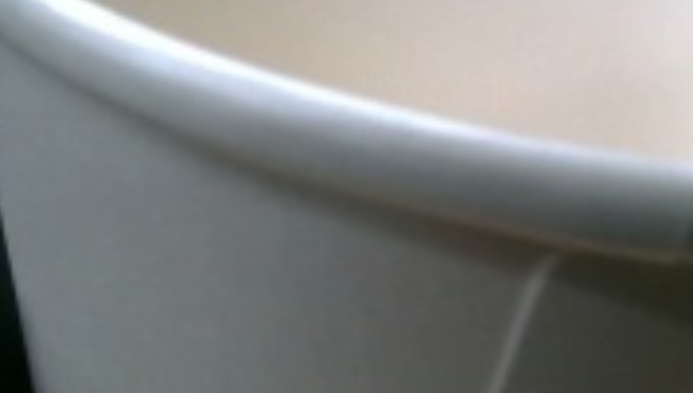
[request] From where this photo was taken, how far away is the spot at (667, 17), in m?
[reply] 0.099 metres, roughly.
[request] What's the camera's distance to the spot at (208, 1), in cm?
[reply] 9.7 centimetres from the camera.
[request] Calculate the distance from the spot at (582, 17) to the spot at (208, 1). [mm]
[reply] I'd say 47 millimetres.
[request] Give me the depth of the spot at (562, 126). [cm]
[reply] That's 11.1 centimetres.
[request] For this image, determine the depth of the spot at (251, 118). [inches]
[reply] It's roughly 1.6 inches from the lens.
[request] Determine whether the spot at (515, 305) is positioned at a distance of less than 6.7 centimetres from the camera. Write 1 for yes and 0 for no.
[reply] 1
